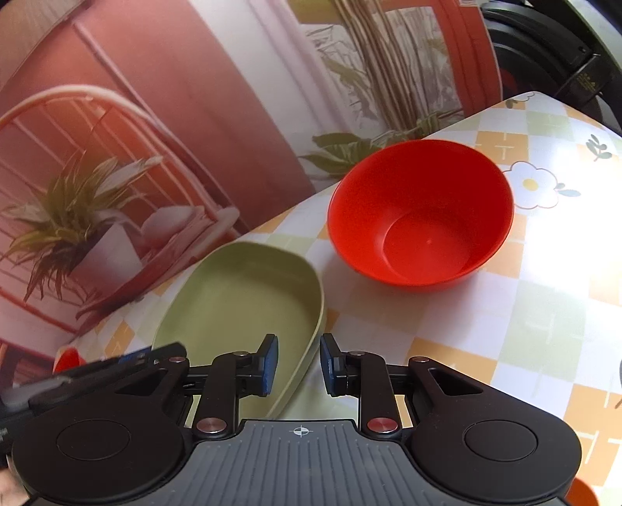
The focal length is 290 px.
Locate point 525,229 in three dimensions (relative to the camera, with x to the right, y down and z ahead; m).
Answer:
(0.163, -0.030, 0.159)

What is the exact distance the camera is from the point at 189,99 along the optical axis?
0.28 metres

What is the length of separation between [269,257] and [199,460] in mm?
169

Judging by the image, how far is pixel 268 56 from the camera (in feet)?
0.89

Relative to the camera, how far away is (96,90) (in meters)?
0.22

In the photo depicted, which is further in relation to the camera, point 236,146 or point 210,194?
point 210,194

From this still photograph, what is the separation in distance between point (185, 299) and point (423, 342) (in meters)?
0.18

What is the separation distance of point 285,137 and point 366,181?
20.6cm

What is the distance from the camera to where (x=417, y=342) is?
0.16 metres

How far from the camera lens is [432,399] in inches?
2.48

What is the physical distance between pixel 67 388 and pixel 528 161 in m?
0.39

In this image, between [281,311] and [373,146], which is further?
[373,146]

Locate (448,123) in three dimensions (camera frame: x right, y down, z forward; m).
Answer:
(0.242, -0.236, 0.375)

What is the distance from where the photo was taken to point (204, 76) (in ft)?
0.87

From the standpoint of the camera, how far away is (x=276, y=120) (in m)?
0.34

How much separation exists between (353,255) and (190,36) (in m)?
0.29

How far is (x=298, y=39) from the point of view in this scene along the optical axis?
0.27 meters

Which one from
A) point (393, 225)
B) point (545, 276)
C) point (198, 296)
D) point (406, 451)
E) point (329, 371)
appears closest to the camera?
point (406, 451)

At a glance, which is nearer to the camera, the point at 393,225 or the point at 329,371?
the point at 329,371

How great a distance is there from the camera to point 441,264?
7.13 inches

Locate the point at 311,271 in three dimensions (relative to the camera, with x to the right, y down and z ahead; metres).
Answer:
(0.009, 0.000, 0.189)

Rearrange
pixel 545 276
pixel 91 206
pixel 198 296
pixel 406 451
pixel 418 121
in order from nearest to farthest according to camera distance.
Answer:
pixel 406 451
pixel 545 276
pixel 198 296
pixel 91 206
pixel 418 121

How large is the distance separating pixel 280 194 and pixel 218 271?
20.7cm
